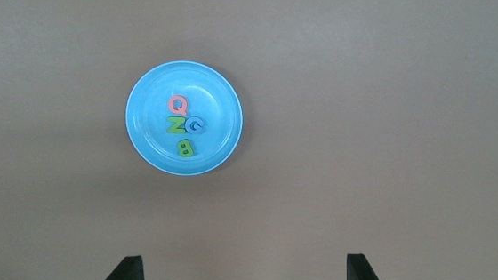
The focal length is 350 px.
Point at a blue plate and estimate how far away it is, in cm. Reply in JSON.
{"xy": [183, 111], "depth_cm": 60.0}
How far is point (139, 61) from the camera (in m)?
0.591
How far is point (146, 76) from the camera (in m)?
0.571
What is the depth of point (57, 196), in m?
0.630
